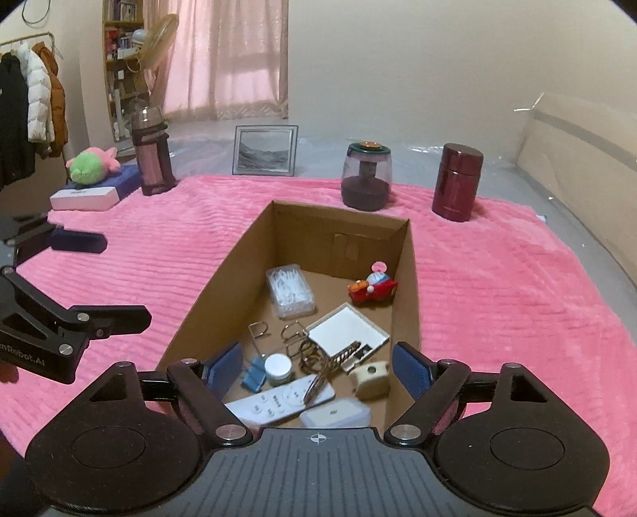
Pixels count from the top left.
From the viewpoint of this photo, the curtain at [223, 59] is 173 cm away.
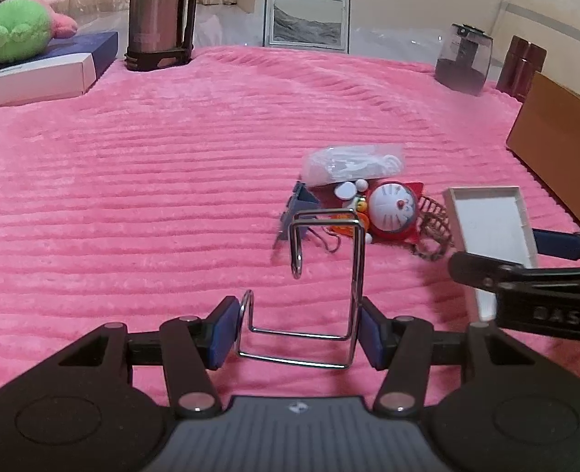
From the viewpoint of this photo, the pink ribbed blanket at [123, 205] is 26 cm away.
